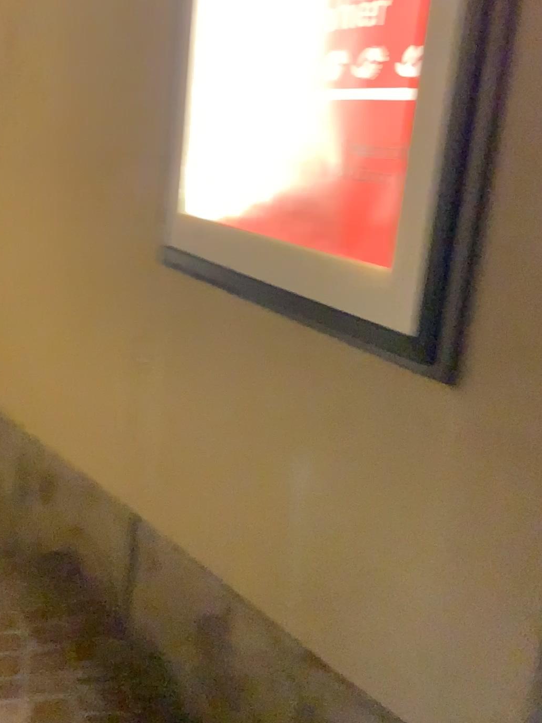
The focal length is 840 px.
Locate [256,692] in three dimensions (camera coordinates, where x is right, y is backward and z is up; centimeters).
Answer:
(-3, -169, -65)

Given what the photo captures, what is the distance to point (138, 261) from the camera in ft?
7.02

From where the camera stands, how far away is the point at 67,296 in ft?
8.69

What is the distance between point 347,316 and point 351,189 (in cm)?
29

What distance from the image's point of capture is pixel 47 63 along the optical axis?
108 inches

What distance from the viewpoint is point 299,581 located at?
1.53m

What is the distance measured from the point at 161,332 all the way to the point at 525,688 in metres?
1.19

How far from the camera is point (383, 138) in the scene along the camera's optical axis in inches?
54.4

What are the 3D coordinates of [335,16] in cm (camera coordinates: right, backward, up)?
(12, -148, 62)

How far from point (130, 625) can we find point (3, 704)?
0.41 meters

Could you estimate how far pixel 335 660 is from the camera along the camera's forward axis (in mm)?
1448

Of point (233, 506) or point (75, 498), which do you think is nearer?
point (233, 506)

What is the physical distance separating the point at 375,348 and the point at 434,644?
1.43 feet

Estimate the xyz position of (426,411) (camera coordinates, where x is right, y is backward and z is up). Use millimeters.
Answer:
(224, -1215, -72)

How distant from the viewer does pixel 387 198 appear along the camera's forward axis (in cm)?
139

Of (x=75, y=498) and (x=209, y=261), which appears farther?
(x=75, y=498)

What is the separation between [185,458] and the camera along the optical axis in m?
1.92

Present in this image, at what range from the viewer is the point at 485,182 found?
110 cm

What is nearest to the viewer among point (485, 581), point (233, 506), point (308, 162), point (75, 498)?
point (485, 581)

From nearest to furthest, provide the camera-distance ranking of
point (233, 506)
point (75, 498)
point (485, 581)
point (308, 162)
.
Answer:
point (485, 581) < point (308, 162) < point (233, 506) < point (75, 498)

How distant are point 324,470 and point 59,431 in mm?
1504

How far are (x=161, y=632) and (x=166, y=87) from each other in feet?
4.29
